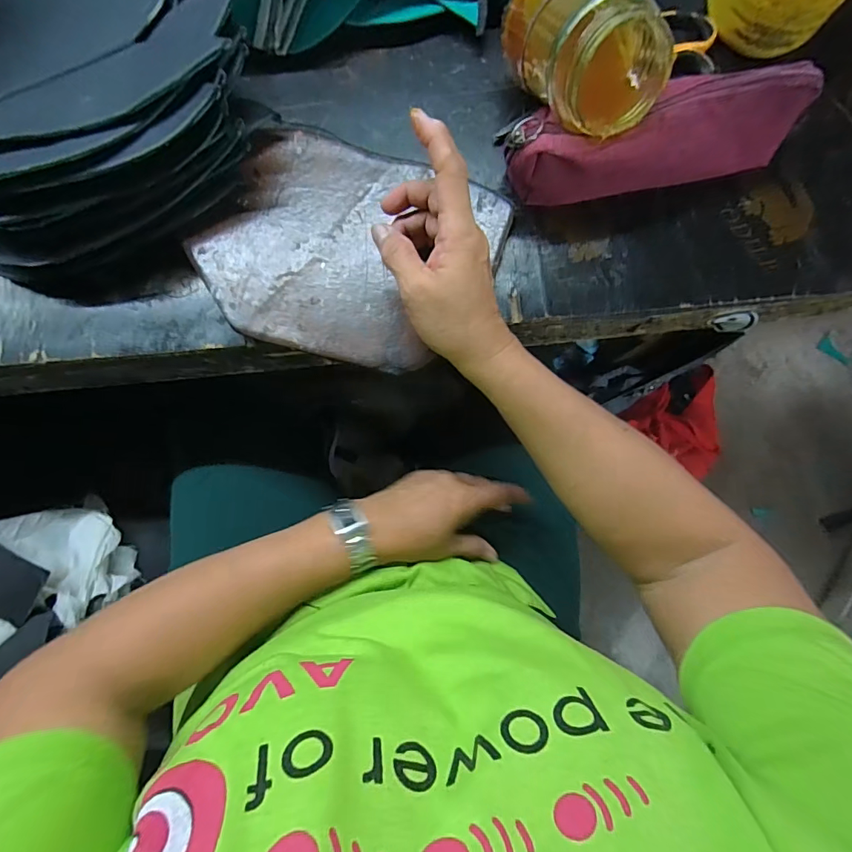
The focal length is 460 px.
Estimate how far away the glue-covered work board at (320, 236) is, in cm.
37.3
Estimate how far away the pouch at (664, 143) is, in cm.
35.5
